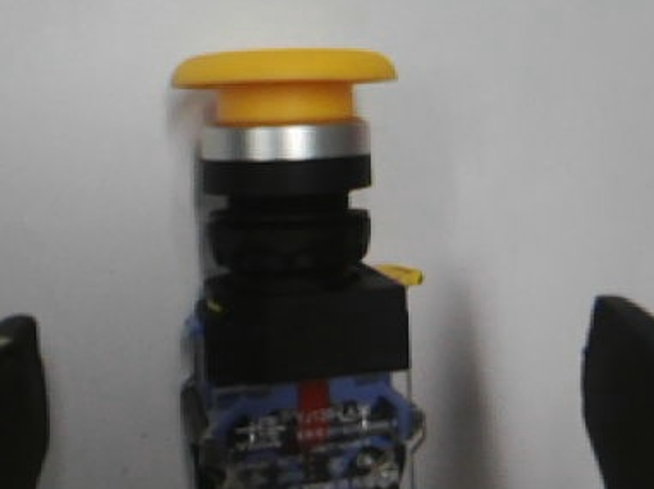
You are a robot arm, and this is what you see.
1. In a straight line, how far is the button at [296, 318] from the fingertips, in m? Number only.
0.009
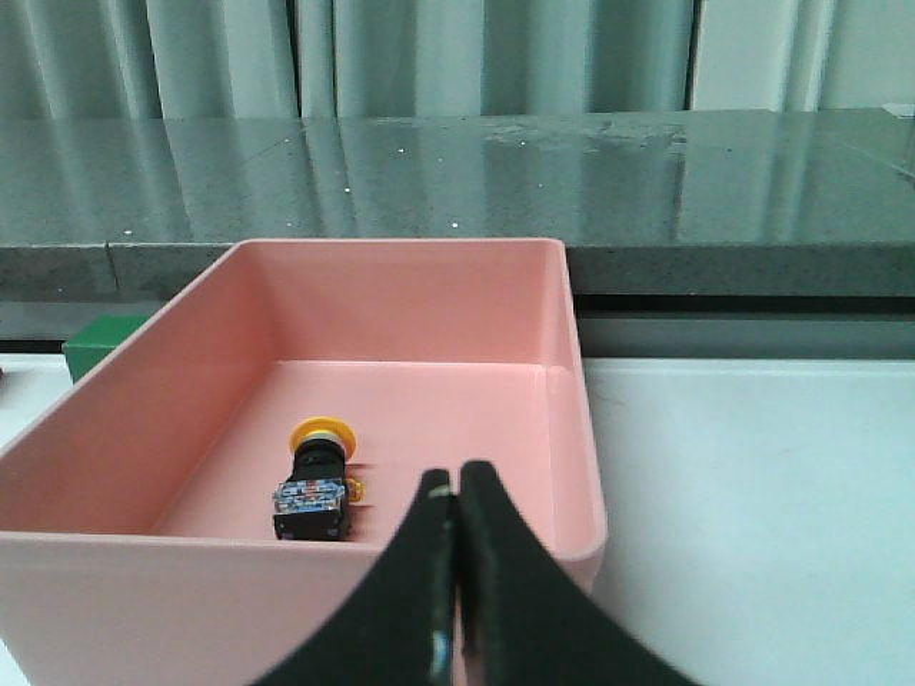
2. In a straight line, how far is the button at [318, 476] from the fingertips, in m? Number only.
0.275
